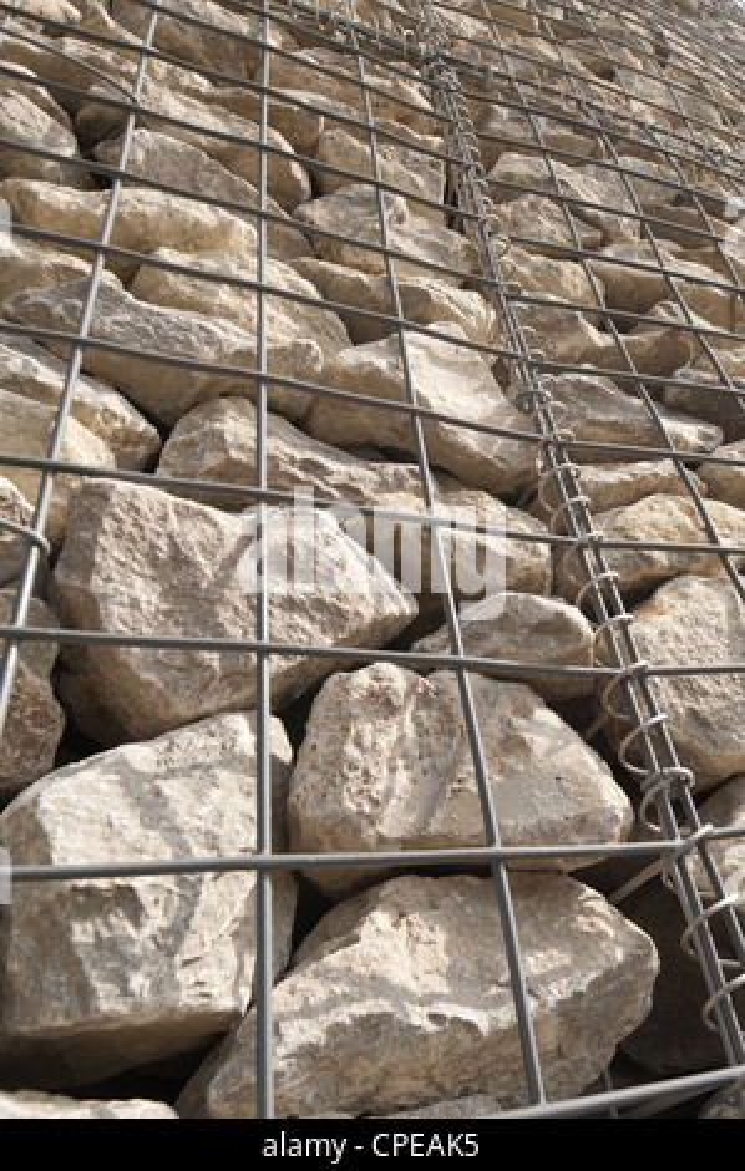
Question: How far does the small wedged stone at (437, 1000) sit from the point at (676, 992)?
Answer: 13.4 centimeters

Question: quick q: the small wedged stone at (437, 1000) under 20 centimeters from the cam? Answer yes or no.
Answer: No

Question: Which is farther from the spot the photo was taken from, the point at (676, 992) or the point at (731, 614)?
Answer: The point at (731, 614)

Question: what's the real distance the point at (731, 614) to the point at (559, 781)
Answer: 16.2 centimeters

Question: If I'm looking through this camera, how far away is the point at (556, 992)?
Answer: 41.1 centimeters

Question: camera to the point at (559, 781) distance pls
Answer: 46.0 centimeters

